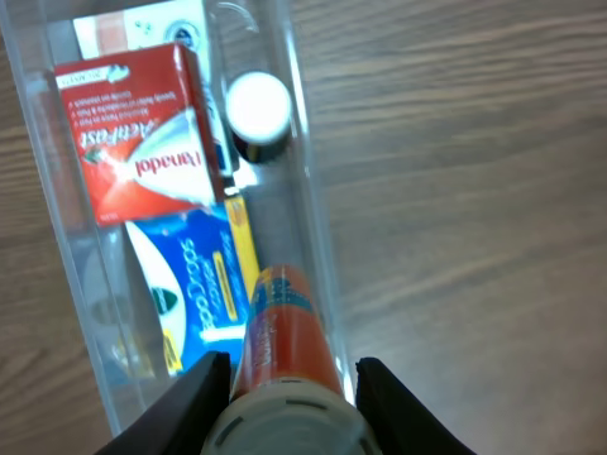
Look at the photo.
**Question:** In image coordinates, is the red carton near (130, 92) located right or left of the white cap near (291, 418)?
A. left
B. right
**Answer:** A.

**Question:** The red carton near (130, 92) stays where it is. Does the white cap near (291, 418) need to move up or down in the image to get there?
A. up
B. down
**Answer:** A.

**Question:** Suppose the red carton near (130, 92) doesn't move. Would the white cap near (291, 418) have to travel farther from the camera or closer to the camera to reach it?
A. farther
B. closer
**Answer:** A.

